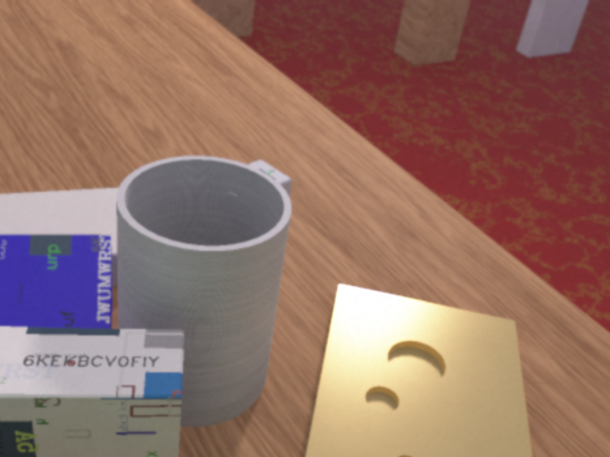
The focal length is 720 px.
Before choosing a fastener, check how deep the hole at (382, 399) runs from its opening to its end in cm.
0.4 cm.
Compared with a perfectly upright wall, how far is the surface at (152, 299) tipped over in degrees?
0 deg.
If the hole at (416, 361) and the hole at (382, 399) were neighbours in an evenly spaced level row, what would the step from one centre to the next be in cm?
3.3 cm.
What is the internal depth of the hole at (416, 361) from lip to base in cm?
0.5 cm.
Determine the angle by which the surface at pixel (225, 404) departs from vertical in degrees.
0 deg.
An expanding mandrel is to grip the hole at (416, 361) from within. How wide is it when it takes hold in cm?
3.0 cm.
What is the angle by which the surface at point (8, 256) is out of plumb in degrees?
63 deg.
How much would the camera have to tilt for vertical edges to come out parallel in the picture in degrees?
34 deg.
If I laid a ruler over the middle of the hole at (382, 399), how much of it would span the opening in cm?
1.6 cm.
